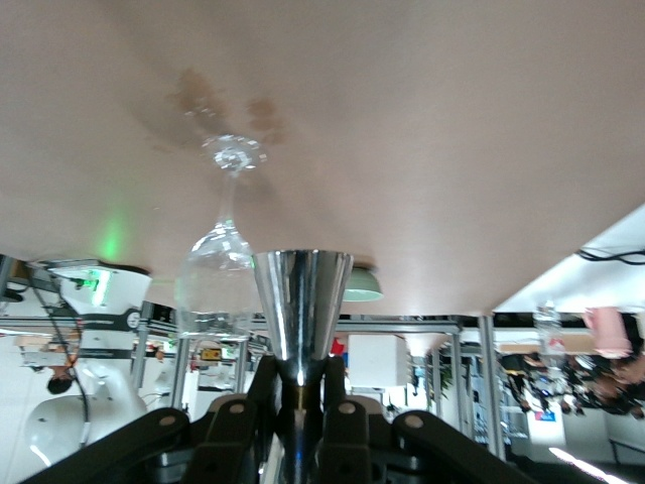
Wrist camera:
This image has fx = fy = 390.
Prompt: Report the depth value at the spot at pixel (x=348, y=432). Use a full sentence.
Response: In this image, the depth of the spot at pixel (x=348, y=432) is roughly 10.5 centimetres.

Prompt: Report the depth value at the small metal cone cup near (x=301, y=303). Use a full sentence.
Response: From the viewpoint of this photo, the small metal cone cup near (x=301, y=303) is 13.9 centimetres away.

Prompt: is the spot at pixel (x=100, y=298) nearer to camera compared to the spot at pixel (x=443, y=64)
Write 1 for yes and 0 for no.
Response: 0

